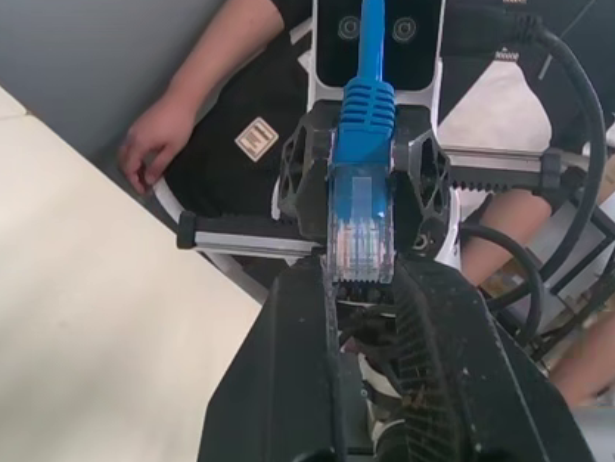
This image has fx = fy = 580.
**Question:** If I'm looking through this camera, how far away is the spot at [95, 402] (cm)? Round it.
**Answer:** About 37 cm.

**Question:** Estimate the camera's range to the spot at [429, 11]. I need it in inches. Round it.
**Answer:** Roughly 7 in.

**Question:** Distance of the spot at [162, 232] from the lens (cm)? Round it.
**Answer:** I'd say 62 cm.

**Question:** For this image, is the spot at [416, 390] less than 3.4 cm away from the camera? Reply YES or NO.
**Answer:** NO

